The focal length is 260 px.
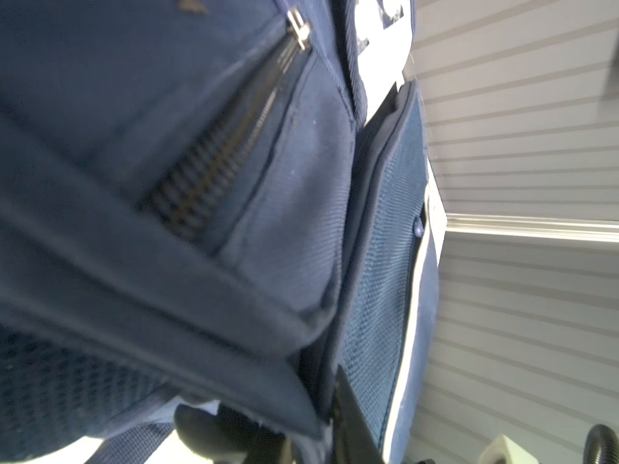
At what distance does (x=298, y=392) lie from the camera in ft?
0.242

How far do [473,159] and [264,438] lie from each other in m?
0.692

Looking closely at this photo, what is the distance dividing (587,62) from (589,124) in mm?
117

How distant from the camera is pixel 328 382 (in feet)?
0.269

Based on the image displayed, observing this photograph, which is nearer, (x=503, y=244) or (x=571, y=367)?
(x=571, y=367)

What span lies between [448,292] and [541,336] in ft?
0.697

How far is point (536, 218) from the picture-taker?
672mm

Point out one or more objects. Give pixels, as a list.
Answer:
- black zip (221,161)

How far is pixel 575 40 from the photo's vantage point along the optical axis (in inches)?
14.30

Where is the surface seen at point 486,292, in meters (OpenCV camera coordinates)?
(0.476, 0.152, 0.697)

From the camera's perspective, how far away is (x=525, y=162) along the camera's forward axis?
0.551 m

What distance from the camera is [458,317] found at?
705 mm

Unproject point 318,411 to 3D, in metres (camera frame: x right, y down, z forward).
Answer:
(0.003, 0.049, 0.077)

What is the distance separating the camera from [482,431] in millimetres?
576

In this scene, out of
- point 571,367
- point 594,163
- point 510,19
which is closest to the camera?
point 510,19

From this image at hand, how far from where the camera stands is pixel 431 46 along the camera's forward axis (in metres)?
0.439

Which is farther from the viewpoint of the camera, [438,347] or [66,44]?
[438,347]

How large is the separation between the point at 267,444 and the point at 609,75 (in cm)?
61.2
